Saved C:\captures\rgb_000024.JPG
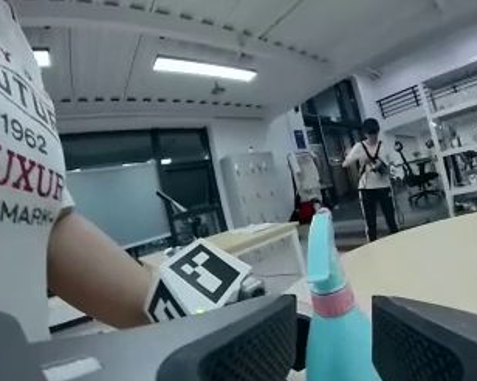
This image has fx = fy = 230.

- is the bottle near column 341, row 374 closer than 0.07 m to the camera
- No
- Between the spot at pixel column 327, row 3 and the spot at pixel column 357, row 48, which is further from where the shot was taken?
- The spot at pixel column 357, row 48
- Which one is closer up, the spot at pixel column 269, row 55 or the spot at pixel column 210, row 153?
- The spot at pixel column 269, row 55
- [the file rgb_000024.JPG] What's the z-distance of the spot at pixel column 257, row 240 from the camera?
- About 1.60 m
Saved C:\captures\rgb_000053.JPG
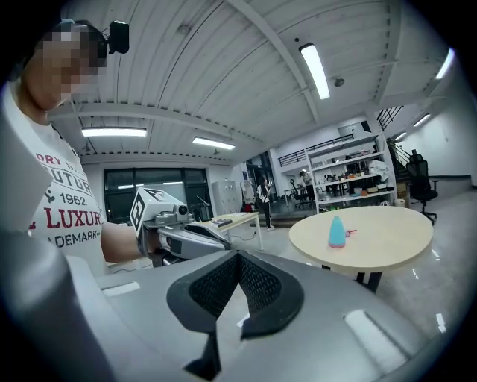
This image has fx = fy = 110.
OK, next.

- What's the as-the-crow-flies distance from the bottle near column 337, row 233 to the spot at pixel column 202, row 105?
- About 2.53 m
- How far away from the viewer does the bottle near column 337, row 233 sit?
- About 0.41 m
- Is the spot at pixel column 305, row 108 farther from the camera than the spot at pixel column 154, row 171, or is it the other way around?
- The spot at pixel column 154, row 171
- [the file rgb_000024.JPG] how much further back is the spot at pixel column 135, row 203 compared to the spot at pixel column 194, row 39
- About 1.69 m
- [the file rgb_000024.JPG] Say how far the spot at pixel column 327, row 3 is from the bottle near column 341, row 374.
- About 2.93 m
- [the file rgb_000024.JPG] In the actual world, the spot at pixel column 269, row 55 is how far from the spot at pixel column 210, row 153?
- About 2.27 m
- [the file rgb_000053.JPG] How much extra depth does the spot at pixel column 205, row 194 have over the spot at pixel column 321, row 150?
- About 2.13 m
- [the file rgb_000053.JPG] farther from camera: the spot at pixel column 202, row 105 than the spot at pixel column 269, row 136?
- No
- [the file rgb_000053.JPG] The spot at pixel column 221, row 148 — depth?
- About 3.73 m
